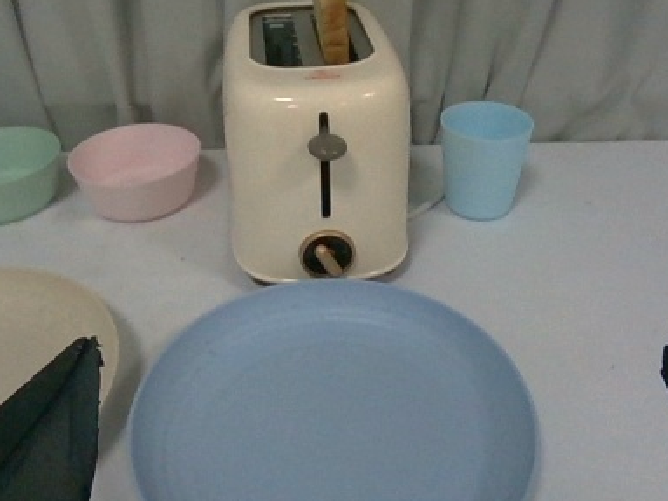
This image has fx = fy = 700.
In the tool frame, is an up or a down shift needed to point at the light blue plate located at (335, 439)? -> Down.
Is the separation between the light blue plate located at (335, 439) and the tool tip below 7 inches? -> No.
